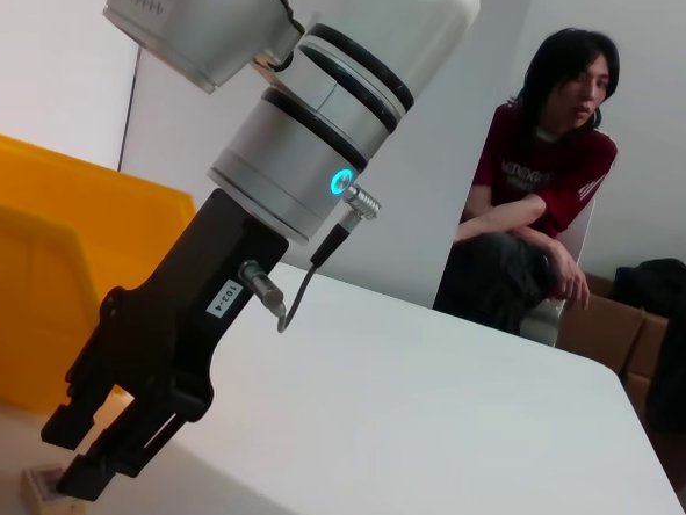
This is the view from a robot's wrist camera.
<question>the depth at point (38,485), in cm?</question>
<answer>33.1 cm</answer>
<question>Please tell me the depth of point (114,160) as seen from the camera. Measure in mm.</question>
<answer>835 mm</answer>
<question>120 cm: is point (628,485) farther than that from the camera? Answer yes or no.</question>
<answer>No</answer>
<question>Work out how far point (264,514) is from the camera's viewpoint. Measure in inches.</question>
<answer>14.9 in</answer>
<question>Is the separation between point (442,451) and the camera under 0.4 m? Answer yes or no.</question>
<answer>No</answer>
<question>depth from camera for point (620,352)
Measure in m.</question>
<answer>2.615 m</answer>
